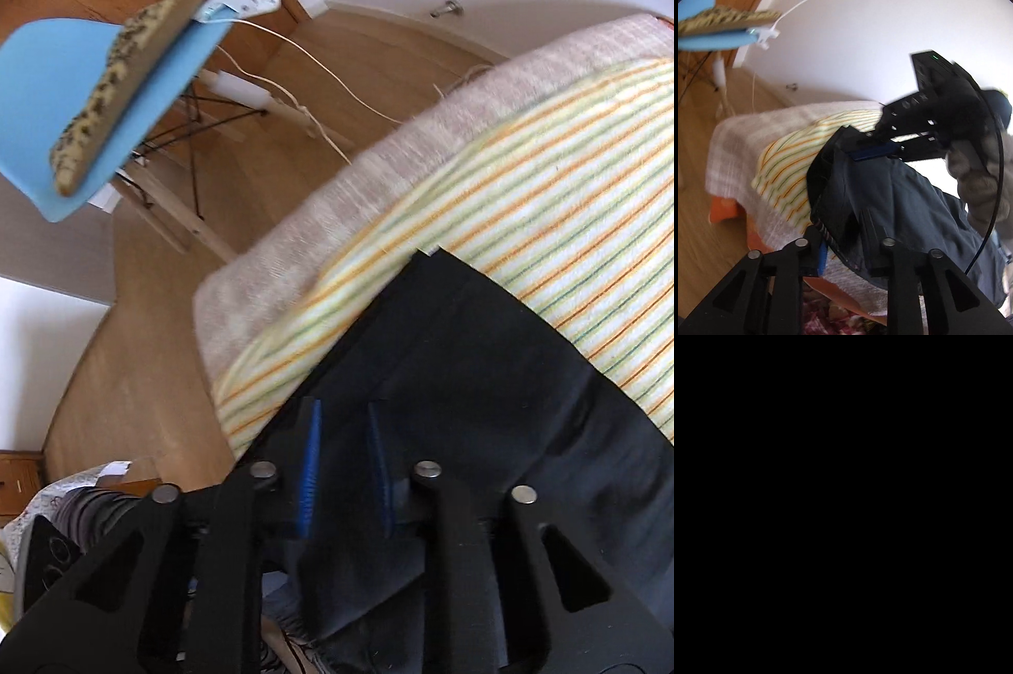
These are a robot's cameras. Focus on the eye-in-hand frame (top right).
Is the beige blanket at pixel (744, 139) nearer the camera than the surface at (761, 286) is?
No.
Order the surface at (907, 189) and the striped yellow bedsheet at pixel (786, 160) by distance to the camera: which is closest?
striped yellow bedsheet at pixel (786, 160)
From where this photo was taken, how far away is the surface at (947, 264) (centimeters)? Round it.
5
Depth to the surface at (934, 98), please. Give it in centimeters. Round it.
9
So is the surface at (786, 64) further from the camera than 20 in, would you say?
Yes.
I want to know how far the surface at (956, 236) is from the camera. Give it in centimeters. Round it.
17
